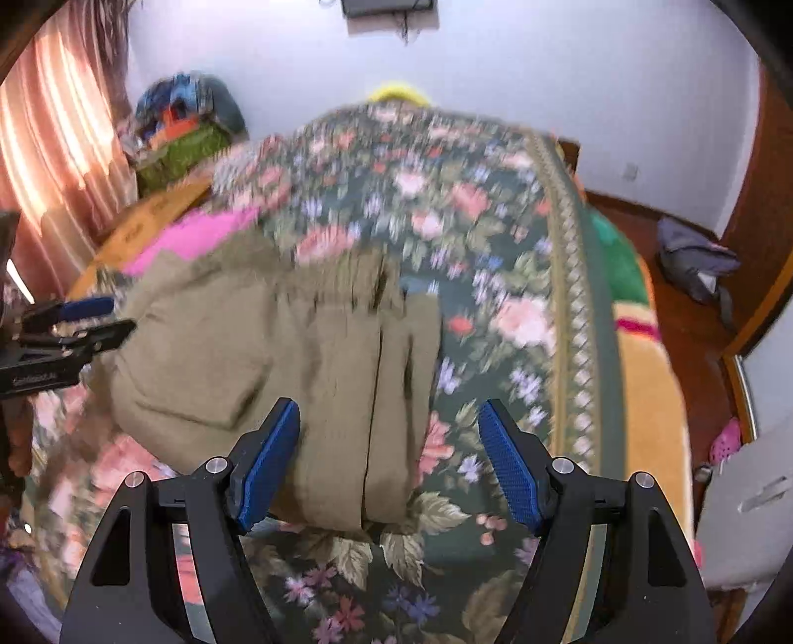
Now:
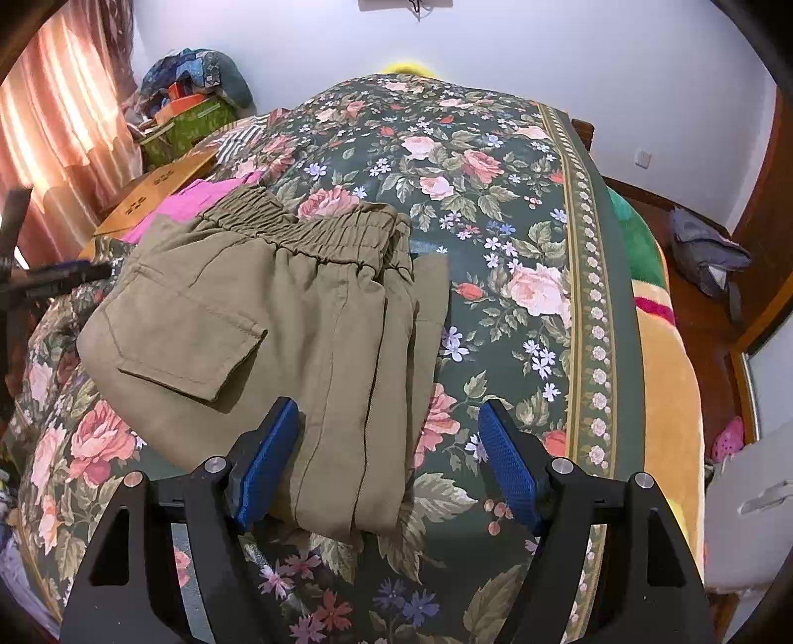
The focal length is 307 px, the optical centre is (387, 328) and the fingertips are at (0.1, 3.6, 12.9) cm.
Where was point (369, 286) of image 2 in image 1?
[364, 322]
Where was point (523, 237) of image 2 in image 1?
[509, 269]
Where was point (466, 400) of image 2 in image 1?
[458, 428]
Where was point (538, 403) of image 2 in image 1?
[524, 427]
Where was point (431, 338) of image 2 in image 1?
[426, 370]
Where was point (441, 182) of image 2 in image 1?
[430, 221]
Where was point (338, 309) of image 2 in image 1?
[337, 343]
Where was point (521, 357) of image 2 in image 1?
[507, 386]
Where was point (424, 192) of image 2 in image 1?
[415, 233]
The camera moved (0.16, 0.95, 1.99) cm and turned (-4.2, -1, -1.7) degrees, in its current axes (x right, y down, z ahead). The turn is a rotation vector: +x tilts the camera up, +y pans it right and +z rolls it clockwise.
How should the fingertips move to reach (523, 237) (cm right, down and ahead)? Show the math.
Match in image 1: (509, 269)
Lens distortion: too large to triangulate
Estimated depth ≈ 24.3 cm
Right of the camera ≈ 12.0 cm
Down from the camera ≈ -8.1 cm
Offset = (right, down, depth) − fingertips = (12.0, -8.1, 24.3) − (0.1, 3.6, 12.9) = (11.9, -11.7, 11.4) cm
Would the fingertips close on that exact spot? no
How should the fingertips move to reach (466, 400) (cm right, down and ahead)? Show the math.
Match in image 1: (458, 428)
Lens distortion: small
With the camera's turn undone = (458, 428) rotated by (4.2, 1, 1.7) degrees = (459, 406)
Shift in x = 459 − 466 = -7 px, too small to triangulate
Estimated depth ≈ 15.6 cm
Right of the camera ≈ 4.2 cm
Down from the camera ≈ 3.8 cm
Offset = (right, down, depth) − fingertips = (4.2, 3.8, 15.6) − (0.1, 3.6, 12.9) = (4.1, 0.2, 2.7) cm
Would the fingertips close on that exact spot? no
